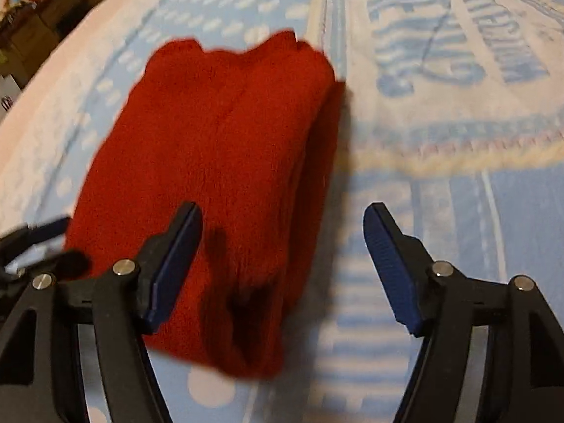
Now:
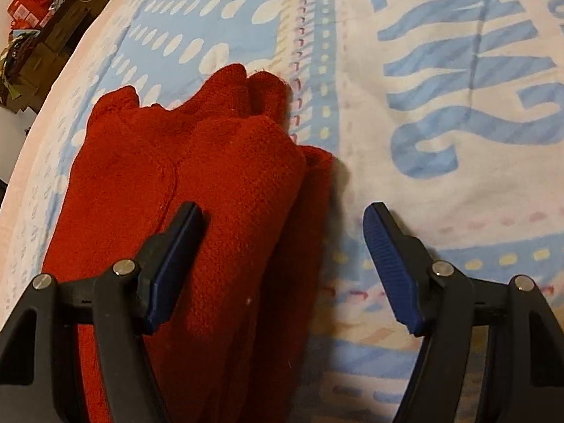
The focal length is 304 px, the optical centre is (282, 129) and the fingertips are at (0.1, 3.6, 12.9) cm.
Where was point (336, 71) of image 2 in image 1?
[347, 48]
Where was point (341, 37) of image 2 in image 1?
[349, 31]
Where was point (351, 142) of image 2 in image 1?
[354, 81]
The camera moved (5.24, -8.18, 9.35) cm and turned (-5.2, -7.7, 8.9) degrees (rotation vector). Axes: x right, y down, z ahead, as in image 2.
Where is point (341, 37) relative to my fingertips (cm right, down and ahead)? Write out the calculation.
In image 1: (349, 31)
Lens distortion: too large to triangulate
Depth by eye ≈ 18.4 cm
Right of the camera ≈ 3.7 cm
Down from the camera ≈ -5.8 cm
Offset = (right, down, depth) − fingertips = (3.7, -5.8, 18.4) − (0.1, 3.6, 12.9) = (3.6, -9.4, 5.5) cm
Between the fingers? no
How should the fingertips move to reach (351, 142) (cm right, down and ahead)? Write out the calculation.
In image 1: (354, 81)
Lens distortion: small
With the camera's turn undone = (354, 81) rotated by (5.2, 7.7, -8.9) degrees = (390, 35)
Parallax in y = 35 − 142 = -107 px
Pixels from centre = 35 − 129 = -94 px
Depth = (focal length × move down − pixels from centre × move ahead) ÷ parallax = (304 × (-8.18) − (-94) × 9.35) ÷ (-107) = (-2486.72 − (-878.9)) ÷ (-107) = -1607.82 ÷ (-107) = 15.0 cm
Right of the camera = (x − centre x) × depth ÷ focal length = (351 − 282) × 15.0 ÷ 304 = 3.4 cm
Down from the camera = (y − centre y) × depth ÷ focal length = (142 − 129) × 15.0 ÷ 304 = 0.6 cm
Offset = (right, down, depth) − fingertips = (3.4, 0.6, 15.0) − (0.1, 3.6, 12.9) = (3.3, -3.0, 2.1) cm
Between the fingers? no
